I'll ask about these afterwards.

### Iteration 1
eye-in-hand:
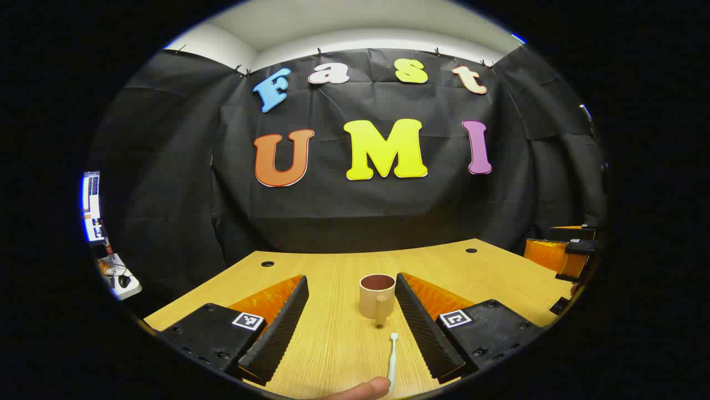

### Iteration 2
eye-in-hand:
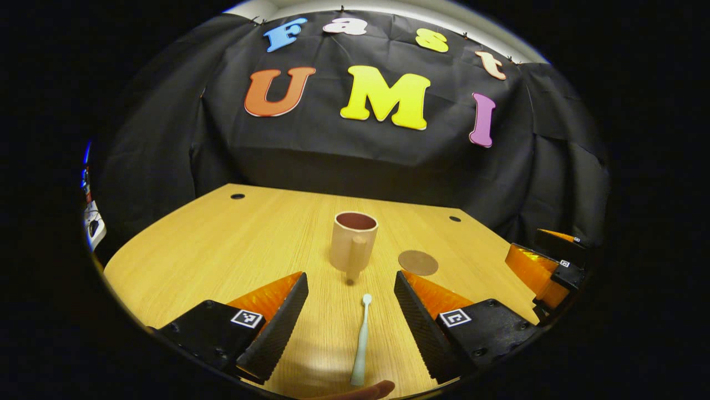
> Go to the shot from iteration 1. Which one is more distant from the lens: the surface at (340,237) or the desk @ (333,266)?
The surface at (340,237)

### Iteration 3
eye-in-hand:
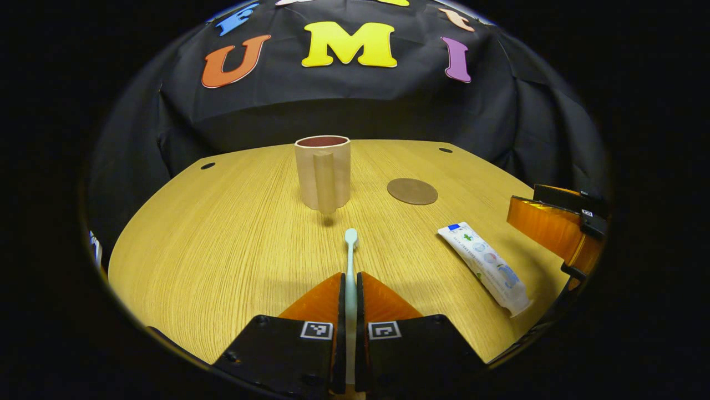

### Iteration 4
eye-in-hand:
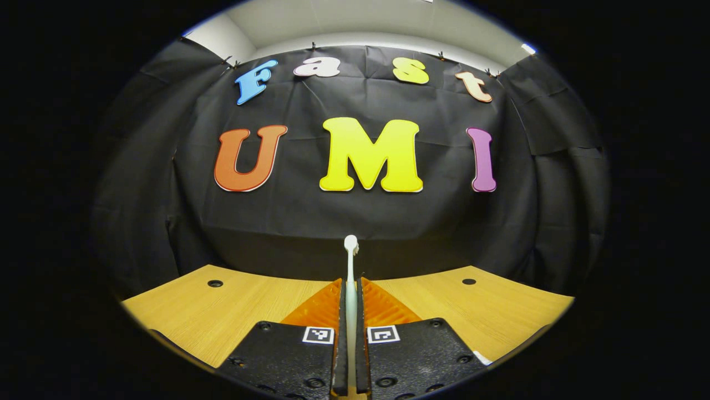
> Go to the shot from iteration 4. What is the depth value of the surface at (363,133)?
56.9 centimeters
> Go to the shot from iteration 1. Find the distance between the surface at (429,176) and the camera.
69.0 centimeters
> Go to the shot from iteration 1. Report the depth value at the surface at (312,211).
68.5 centimeters
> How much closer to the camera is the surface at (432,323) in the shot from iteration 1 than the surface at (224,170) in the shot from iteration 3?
31.4 centimeters
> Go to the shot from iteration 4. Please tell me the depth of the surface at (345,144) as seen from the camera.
55.7 centimeters
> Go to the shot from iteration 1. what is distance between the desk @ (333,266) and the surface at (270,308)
50.6 centimeters
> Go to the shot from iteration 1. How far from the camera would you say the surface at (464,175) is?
68.5 centimeters
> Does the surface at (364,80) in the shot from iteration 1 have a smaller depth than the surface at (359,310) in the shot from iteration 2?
No
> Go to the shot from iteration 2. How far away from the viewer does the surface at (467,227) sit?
54.9 centimeters
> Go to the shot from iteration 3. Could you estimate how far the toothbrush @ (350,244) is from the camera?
17.8 centimeters
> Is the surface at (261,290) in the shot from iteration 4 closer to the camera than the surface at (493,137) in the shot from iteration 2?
Yes
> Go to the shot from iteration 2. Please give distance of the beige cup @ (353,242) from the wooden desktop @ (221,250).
26.4 centimeters
